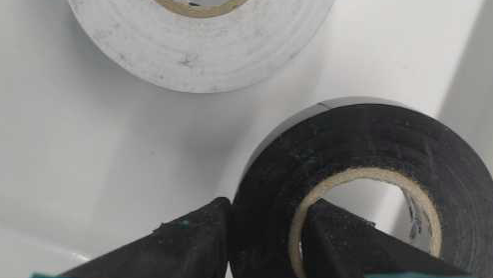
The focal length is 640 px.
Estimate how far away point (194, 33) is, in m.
0.168
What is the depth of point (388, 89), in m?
0.192
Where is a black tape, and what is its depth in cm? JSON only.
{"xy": [333, 137], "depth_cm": 13.2}
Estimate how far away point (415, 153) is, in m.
0.131
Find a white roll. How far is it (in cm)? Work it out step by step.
Location: (181, 46)
Edge pixels: (81, 25), (319, 25)
Span in pixels = 319 - 81 = 238 px
Real span: about 6.3 cm
Depth = focal length * real span / span in pixels = 640 * 6.3 / 238 = 16.9 cm
